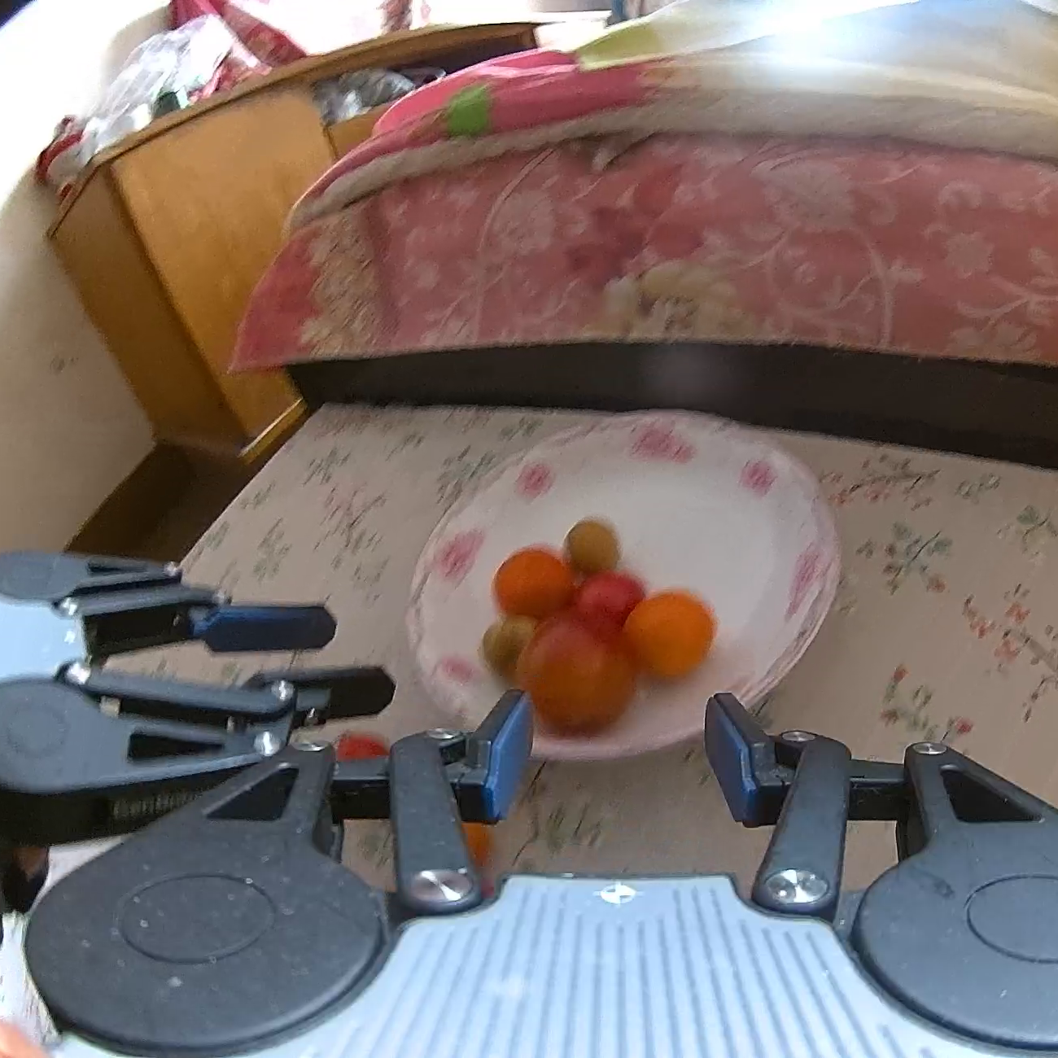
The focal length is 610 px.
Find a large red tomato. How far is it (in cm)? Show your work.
Pixel: (577, 674)
Edges: (545, 622), (609, 723)
Size in the image = √((609 - 545)² + (723 - 622)²) = 120 px
Physical size ≈ 4.1 cm
Distance = focal length · physical size / size in the image = 610 · 4.1 / 120 = 20.8 cm
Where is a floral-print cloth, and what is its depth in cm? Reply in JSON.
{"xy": [988, 622], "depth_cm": 21.5}
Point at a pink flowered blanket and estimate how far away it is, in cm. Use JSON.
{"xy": [531, 196], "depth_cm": 30.0}
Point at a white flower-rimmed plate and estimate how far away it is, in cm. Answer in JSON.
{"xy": [713, 512], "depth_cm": 27.9}
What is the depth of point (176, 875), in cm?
4.5
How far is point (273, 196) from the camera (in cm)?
66.1
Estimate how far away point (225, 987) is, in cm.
3.3
